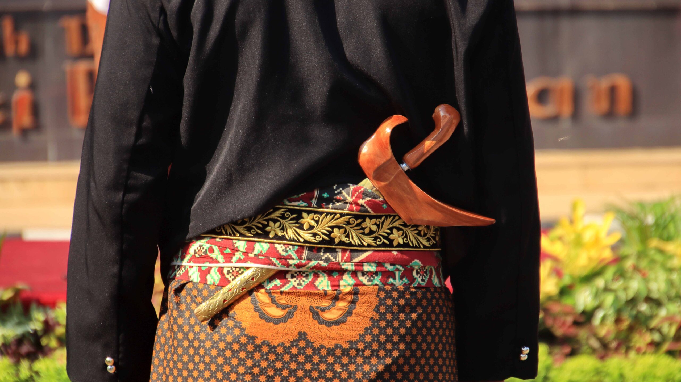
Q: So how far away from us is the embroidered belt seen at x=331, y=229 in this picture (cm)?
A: Roughly 116.2 centimetres
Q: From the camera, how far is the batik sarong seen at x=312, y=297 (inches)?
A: Roughly 45.3 inches
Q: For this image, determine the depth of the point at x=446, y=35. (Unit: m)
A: Roughly 1.211 metres
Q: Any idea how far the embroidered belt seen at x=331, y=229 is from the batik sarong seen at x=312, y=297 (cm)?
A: Roughly 8.5 centimetres
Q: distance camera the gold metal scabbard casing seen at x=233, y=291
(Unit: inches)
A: Roughly 45.0 inches
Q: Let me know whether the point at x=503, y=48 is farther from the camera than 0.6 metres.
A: Yes
